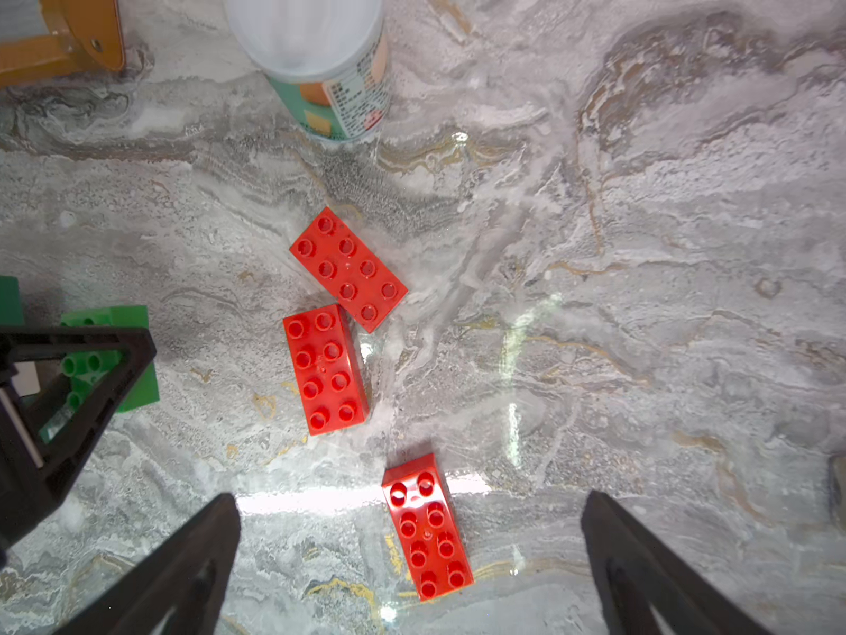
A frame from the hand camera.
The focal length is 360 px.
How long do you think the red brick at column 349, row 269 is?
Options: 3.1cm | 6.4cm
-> 6.4cm
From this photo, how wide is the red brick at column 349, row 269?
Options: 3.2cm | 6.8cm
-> 3.2cm
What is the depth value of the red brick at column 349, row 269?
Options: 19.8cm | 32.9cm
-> 19.8cm
